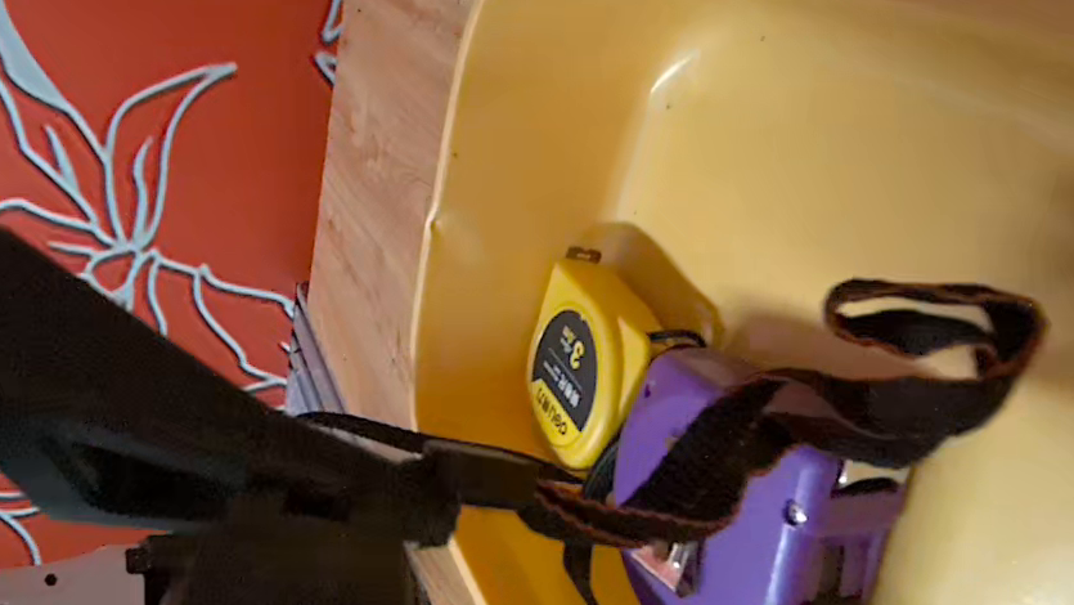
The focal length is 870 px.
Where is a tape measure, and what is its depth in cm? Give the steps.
Location: (598, 334)
Edge pixels: (533, 414), (633, 290)
Span in pixels = sqrt((633 - 533)^2 + (414 - 290)^2) = 159 px
True span: about 5.1 cm
Distance = focal length * true span / span in pixels = 870 * 5.1 / 159 = 27.9 cm
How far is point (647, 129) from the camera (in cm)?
27.7
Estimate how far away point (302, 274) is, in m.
0.75
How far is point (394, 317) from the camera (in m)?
0.51
